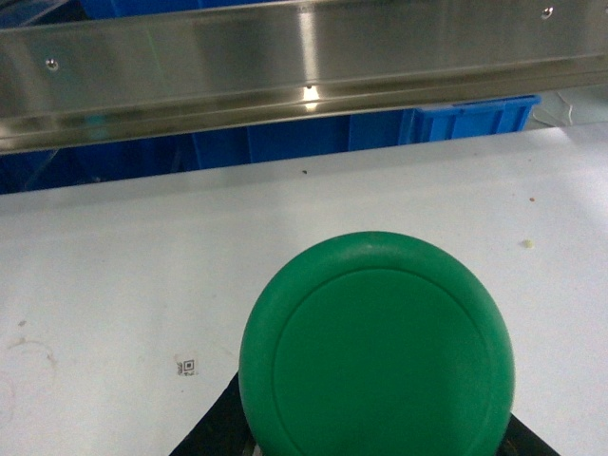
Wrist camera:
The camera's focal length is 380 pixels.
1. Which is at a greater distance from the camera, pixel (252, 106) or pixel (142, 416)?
Pixel (252, 106) is the more distant one.
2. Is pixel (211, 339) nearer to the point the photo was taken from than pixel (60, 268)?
Yes
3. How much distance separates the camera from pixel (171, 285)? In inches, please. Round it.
13 in or so.
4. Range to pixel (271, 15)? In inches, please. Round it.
Close to 11 in.
